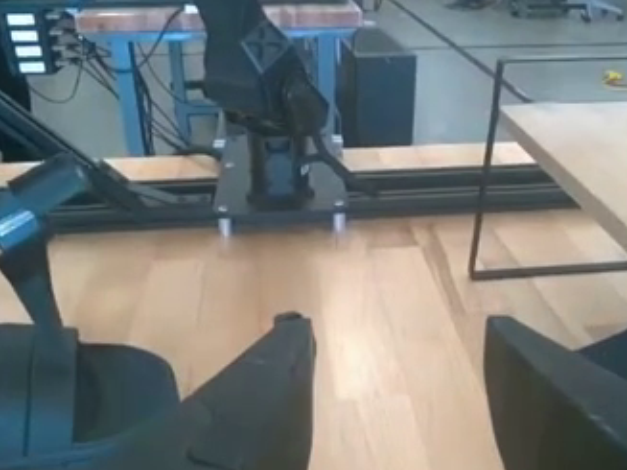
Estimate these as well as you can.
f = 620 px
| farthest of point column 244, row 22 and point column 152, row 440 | Point column 244, row 22. |
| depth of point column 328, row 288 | 50 cm. |
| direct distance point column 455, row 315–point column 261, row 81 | 25 cm. |
